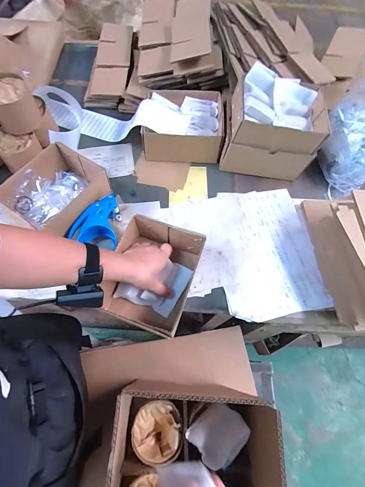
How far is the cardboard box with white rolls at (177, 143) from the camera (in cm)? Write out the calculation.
Edge pixels: (140, 130), (224, 130)
True size ~ 21.3 cm
Apparent size = 224 - 140 = 84 px
Focal length ~ 260 px
Depth = focal length * true size / apparent size = 260 * 21.3 / 84 = 65.9 cm
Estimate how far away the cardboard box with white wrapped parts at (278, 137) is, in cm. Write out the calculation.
Edge pixels: (258, 60), (237, 174)
True size ~ 26.8 cm
Apparent size = sqrt((258 - 237)**2 + (174 - 60)**2) = 116 px
Depth = focal length * true size / apparent size = 260 * 26.8 / 116 = 60.1 cm
